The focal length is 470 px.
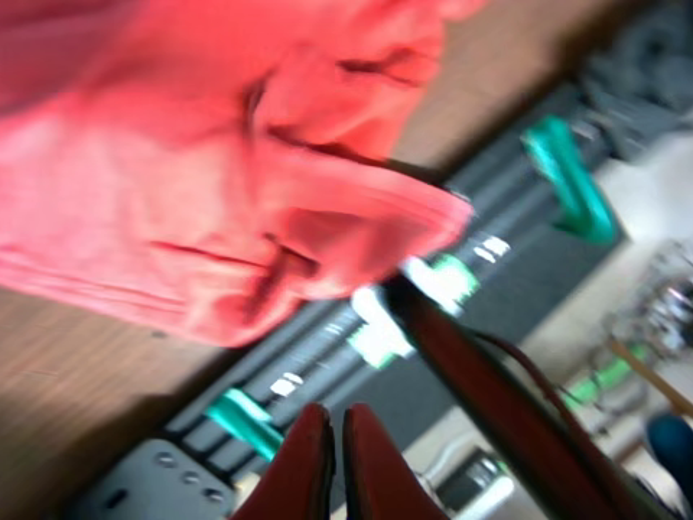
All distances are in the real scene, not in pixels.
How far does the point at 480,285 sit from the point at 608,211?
0.081 m

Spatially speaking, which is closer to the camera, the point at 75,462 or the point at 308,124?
the point at 308,124

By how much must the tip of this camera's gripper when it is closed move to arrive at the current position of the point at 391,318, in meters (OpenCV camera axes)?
(0.028, -0.001, 0.172)

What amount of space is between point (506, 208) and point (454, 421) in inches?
5.78

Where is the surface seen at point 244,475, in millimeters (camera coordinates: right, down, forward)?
(-62, 130, 280)

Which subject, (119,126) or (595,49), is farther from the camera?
(595,49)

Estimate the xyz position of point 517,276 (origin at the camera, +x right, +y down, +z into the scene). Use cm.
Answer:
(10.6, 1.0, 29.3)

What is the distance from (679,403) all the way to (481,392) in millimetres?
1393

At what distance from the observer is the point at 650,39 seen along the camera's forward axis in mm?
257

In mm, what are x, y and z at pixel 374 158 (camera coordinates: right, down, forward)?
(16, -57, 261)

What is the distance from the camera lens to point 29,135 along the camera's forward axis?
0.724 feet

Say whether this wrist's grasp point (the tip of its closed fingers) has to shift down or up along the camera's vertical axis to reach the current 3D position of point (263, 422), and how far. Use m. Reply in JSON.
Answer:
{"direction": "down", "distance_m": 0.060}

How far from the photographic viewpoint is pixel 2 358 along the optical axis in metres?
0.249

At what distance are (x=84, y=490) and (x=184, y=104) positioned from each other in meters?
0.218

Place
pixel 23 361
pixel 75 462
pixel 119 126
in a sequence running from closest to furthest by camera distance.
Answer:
pixel 119 126, pixel 23 361, pixel 75 462

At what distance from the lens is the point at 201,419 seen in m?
0.265

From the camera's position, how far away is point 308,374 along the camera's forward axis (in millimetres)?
273

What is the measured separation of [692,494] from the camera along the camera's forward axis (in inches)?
43.07

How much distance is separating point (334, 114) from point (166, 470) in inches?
8.35

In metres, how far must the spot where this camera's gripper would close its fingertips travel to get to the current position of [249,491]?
0.226

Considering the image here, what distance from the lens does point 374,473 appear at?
66mm

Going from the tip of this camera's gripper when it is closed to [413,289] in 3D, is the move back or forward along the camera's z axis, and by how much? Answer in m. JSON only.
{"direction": "forward", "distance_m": 0.164}

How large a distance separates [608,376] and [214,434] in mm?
1592

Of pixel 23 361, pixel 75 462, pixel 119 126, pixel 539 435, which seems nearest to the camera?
pixel 539 435

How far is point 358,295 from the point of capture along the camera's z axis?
26.6 centimetres

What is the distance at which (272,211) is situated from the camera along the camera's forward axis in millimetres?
258
